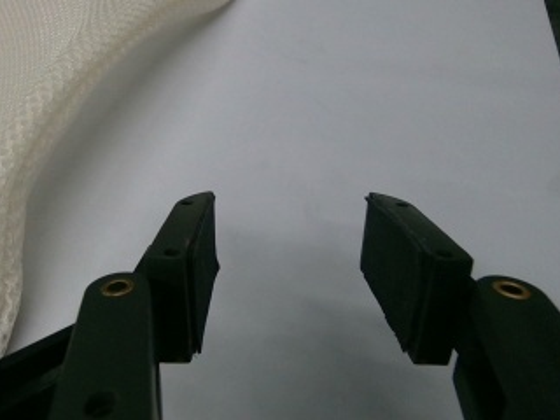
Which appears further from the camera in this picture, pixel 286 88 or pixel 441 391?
pixel 286 88

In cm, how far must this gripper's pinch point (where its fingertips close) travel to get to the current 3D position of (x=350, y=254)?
3.4

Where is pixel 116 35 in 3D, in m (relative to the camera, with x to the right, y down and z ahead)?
(-0.081, -0.087, 0.183)

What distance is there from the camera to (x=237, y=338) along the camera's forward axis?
4.72 inches

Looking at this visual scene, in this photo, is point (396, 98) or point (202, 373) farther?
point (396, 98)

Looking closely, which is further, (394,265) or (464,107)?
(464,107)

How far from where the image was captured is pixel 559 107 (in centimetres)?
17.4

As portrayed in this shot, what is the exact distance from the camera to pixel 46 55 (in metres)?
0.188

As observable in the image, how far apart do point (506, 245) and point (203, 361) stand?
0.108 m

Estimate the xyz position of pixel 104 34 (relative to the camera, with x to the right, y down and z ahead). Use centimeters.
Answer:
(-8.7, -8.7, 18.2)

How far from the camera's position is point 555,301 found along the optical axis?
123 mm

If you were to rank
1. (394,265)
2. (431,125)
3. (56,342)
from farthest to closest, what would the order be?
(431,125) > (394,265) > (56,342)

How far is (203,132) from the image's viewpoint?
177 millimetres

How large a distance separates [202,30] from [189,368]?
0.198 m

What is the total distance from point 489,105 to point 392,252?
0.415 ft

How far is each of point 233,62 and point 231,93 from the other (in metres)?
0.027

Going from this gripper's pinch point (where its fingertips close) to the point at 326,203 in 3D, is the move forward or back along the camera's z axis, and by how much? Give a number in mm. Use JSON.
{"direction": "forward", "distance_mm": 36}

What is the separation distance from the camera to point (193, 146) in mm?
172

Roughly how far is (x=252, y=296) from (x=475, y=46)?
0.177 m

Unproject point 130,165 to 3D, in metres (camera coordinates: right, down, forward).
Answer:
(-0.068, -0.020, 0.168)

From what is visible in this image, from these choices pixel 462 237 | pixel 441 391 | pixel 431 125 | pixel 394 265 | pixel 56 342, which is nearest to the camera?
pixel 56 342

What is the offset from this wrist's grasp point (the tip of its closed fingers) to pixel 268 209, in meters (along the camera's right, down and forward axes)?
(-0.006, -0.007, 0.036)

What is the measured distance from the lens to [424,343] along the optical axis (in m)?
0.078

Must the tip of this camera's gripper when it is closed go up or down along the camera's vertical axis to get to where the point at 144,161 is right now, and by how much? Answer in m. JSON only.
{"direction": "up", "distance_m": 0.028}

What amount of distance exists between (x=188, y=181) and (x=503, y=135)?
0.440 ft

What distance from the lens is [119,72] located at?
0.204m

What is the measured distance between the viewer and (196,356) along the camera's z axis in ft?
0.385
